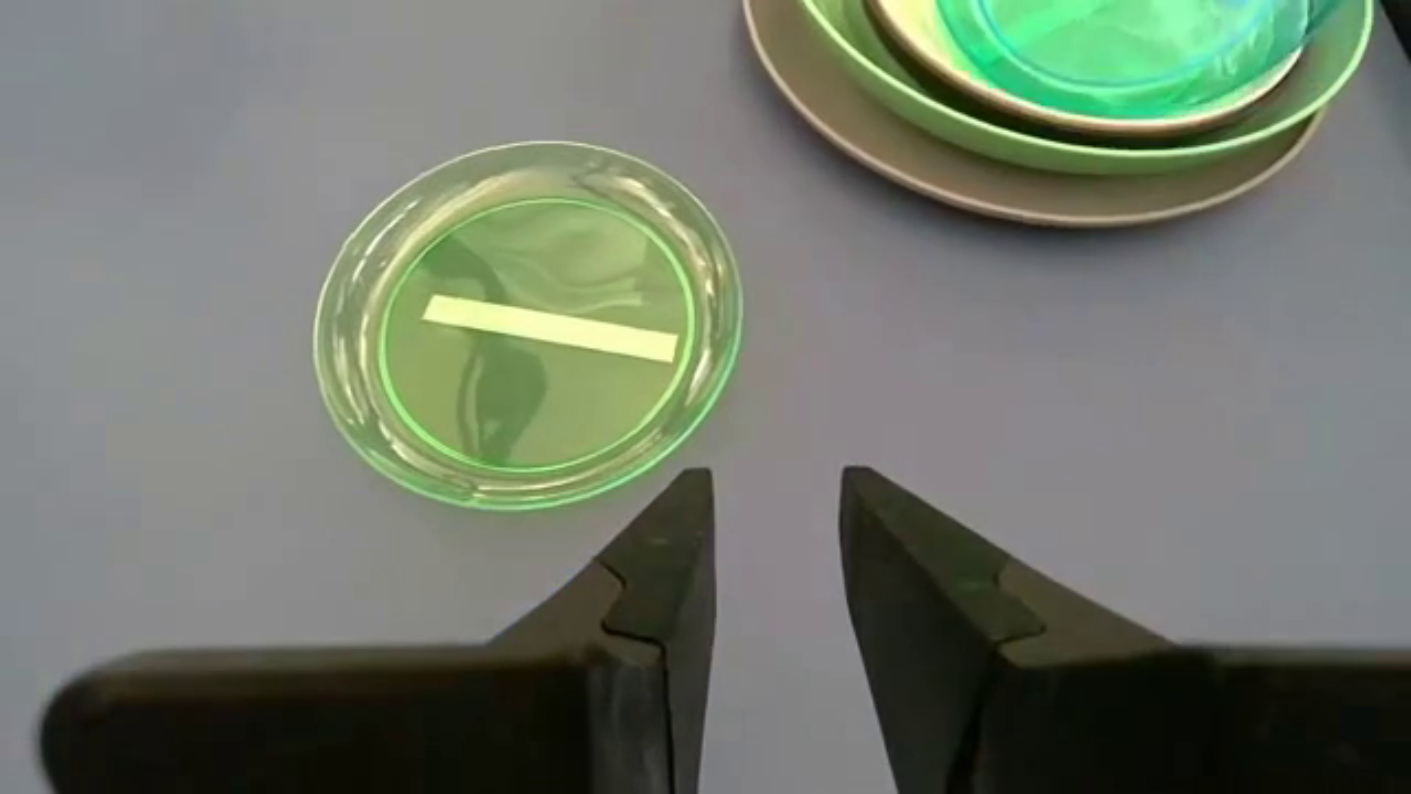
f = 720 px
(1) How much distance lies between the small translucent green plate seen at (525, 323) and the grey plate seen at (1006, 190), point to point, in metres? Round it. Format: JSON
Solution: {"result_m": 0.20}
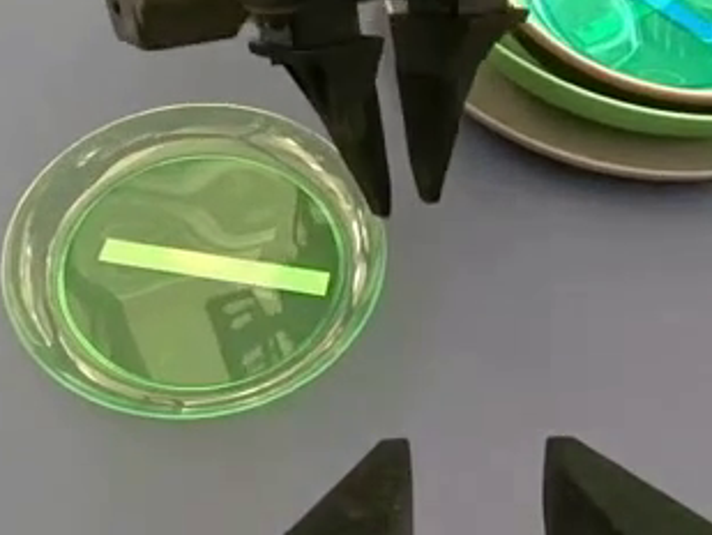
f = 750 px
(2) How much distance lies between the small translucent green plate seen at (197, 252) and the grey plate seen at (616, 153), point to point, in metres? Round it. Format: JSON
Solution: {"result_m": 0.20}
